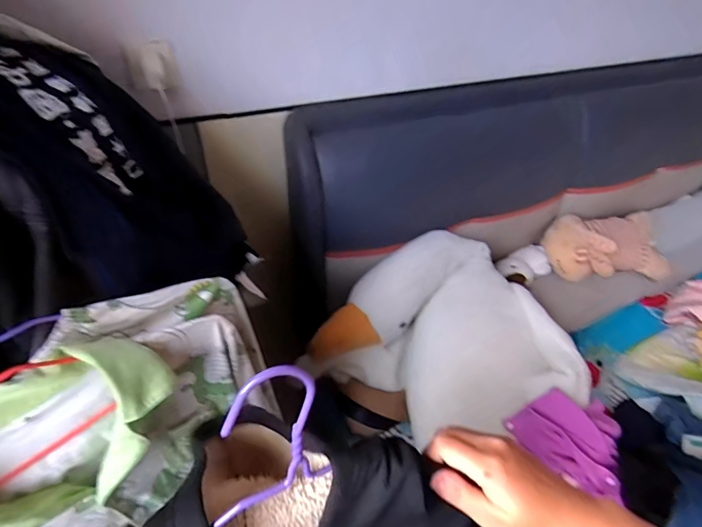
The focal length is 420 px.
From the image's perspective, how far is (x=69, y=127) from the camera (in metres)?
0.499

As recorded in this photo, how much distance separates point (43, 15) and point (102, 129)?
452 mm

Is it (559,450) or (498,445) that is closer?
(498,445)

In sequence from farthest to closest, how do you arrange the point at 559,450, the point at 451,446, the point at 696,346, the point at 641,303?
the point at 641,303 → the point at 696,346 → the point at 559,450 → the point at 451,446

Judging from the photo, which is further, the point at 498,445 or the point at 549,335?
the point at 549,335

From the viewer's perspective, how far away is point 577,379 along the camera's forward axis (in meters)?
0.896

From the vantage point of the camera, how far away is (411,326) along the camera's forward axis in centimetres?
109.3

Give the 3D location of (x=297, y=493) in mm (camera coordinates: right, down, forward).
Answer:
(-38, 163, 300)

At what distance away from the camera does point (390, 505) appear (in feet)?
1.014

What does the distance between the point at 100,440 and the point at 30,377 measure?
118 mm

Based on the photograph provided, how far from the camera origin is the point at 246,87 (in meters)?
1.031

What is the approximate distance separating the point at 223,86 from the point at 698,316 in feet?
5.112

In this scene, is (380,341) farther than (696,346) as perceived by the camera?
No

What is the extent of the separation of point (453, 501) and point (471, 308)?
76.0 cm

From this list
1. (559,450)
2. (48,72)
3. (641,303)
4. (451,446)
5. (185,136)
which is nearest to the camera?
(451,446)

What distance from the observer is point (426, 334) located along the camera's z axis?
1031 mm

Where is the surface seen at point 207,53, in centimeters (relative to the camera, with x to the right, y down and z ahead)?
(-32.9, -48.0, 96.7)

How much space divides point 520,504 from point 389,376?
77.2 centimetres

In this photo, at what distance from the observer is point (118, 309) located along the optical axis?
455mm

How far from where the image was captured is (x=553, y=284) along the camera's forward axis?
1.394m

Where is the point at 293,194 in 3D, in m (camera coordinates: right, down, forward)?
(-0.150, -0.179, 1.092)

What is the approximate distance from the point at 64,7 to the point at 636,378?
5.470ft

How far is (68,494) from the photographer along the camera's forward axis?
1.477 feet
